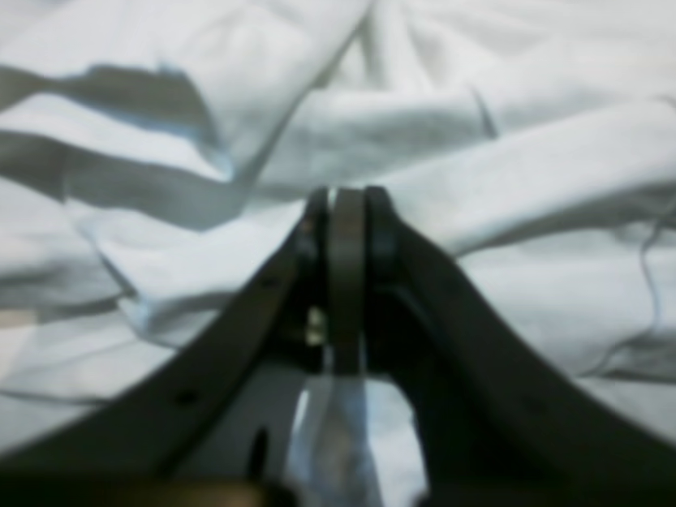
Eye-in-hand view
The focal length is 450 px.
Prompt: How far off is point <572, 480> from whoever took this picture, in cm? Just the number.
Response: 4.5

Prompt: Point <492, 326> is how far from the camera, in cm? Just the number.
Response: 7.0

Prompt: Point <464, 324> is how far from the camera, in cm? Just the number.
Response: 7.0

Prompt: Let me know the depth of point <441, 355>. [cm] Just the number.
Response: 6.9

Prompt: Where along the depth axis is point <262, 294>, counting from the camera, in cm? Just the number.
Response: 8.2

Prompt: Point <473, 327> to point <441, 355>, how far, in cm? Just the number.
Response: 0.7

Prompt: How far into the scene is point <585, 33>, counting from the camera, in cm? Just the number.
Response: 13.0

